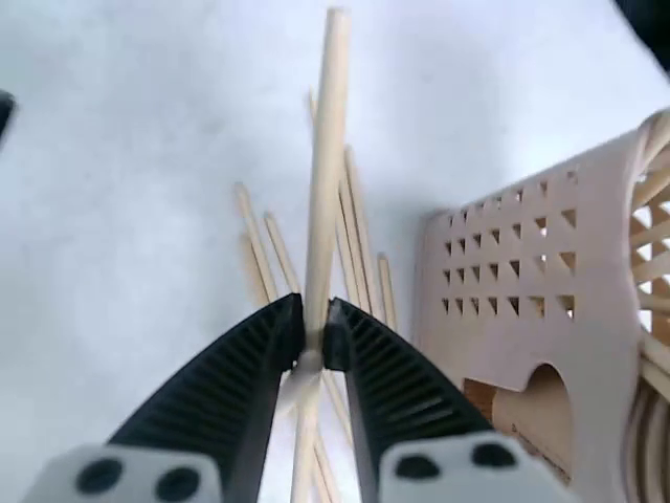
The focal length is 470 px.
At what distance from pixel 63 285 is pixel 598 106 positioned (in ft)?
1.190

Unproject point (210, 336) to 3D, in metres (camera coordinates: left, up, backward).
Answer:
(0.065, -0.052, -0.260)

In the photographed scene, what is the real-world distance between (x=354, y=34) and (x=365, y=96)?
4.0 cm

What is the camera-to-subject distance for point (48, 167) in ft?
0.811

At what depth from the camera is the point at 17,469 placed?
9.08 inches

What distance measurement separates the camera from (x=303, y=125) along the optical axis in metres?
0.284

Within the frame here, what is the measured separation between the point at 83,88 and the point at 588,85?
1.083 feet

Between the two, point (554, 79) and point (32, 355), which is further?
point (554, 79)

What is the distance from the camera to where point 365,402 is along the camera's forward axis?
9.6 centimetres

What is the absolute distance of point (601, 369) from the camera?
14.1 cm

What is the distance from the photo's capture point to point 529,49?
33.2cm

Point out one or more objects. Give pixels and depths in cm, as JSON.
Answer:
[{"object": "basket", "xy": [504, 303], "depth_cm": 19.5}]

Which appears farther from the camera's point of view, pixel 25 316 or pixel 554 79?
pixel 554 79

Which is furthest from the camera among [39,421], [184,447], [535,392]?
[39,421]

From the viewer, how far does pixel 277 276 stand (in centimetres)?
27.2

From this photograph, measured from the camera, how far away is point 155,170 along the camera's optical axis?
0.854ft

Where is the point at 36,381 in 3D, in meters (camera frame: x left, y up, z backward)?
(0.146, -0.069, -0.237)

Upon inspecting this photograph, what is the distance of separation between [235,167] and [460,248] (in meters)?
0.132
